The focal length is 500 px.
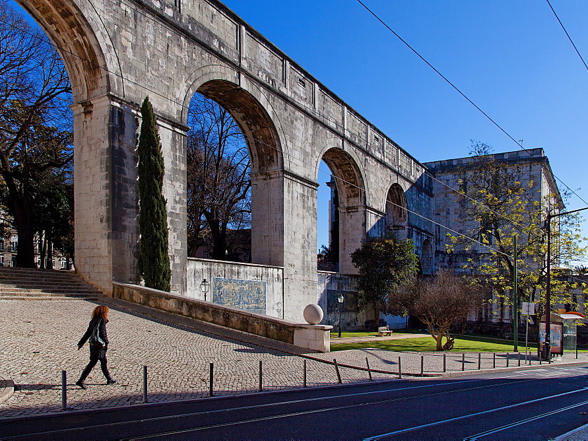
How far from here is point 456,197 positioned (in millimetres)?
50519

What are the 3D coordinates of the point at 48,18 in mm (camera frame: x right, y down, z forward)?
(-7895, -6506, 15951)

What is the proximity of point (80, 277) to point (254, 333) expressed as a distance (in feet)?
22.2

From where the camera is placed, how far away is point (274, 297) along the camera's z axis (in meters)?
23.7

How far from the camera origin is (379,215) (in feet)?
117

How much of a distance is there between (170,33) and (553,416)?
17.3 metres

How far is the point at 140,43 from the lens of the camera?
17629mm

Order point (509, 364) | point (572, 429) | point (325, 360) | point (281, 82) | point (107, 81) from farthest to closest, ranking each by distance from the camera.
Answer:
point (281, 82)
point (509, 364)
point (107, 81)
point (325, 360)
point (572, 429)

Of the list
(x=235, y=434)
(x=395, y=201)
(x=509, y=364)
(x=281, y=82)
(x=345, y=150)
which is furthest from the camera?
(x=395, y=201)

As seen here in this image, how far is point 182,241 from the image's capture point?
18.6 meters

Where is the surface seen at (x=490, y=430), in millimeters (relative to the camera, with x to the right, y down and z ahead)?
(2808, 3001, 7076)

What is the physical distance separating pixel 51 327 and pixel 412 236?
34805mm

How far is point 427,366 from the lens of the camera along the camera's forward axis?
611 inches

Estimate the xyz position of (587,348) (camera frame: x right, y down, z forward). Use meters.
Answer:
(21.93, 9.60, 37.08)

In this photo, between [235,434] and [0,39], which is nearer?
[235,434]

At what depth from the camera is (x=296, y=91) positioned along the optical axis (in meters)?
26.8

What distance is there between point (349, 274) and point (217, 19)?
675 inches

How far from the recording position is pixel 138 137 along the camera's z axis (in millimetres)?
17223

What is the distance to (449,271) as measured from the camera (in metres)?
30.8

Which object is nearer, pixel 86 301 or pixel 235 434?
pixel 235 434

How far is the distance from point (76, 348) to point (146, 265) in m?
6.59

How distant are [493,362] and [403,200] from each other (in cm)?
2529

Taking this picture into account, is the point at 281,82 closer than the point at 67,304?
No
